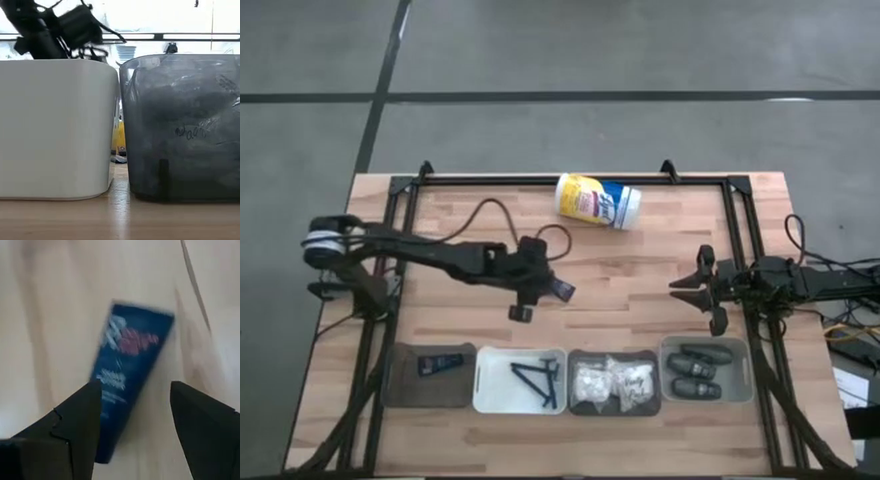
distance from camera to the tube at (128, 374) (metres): 0.146
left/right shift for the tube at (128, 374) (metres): left: 0.002
